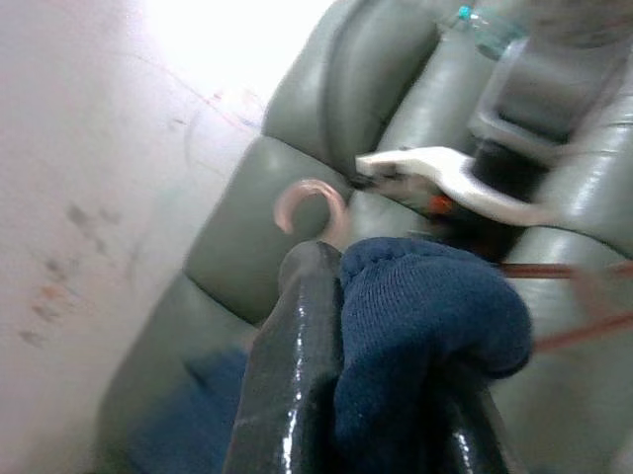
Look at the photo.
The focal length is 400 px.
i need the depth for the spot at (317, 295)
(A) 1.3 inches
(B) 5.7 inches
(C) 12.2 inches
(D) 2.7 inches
(D) 2.7 inches
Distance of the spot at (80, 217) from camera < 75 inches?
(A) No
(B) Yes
(B) Yes
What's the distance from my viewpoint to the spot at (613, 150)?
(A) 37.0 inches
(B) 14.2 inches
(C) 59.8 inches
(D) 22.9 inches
(D) 22.9 inches
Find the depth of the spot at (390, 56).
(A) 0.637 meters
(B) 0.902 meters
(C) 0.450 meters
(B) 0.902 meters
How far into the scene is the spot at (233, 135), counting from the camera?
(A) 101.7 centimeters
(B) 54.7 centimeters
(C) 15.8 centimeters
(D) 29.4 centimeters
(A) 101.7 centimeters
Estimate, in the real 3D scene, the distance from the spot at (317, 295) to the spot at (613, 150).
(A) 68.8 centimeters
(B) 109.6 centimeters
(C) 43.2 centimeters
(A) 68.8 centimeters
